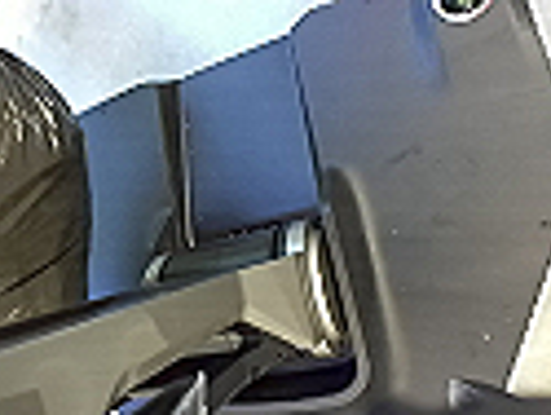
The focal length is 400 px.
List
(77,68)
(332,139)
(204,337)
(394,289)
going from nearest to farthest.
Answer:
1. (204,337)
2. (394,289)
3. (332,139)
4. (77,68)

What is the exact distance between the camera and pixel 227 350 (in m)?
0.277

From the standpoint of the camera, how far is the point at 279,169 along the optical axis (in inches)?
19.44

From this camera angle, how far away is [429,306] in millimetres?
378

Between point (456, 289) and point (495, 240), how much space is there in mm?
59

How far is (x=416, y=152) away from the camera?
1.379 ft

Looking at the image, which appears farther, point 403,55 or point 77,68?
point 77,68

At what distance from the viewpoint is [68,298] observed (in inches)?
12.77

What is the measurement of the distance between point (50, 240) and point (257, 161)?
27.5 cm

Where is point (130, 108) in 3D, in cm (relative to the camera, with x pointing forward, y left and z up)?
(53.7, 19.7, 13.4)

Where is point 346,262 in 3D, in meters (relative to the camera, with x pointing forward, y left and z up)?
(0.381, -0.067, -0.053)

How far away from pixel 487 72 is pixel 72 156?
1.325ft

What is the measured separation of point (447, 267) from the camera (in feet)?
1.277

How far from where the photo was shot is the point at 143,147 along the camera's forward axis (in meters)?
0.529

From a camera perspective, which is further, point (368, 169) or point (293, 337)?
point (368, 169)

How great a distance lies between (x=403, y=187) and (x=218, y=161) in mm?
253

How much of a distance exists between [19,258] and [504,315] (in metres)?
0.391

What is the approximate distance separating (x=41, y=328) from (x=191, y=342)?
0.077 metres

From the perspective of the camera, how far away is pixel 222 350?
277 mm

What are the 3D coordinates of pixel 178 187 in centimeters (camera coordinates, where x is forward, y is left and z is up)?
(51.0, 12.4, 2.5)

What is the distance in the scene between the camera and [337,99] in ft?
1.528

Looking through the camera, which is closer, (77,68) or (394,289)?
(394,289)

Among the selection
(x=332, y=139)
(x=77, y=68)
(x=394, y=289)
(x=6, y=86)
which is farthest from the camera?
(x=77, y=68)
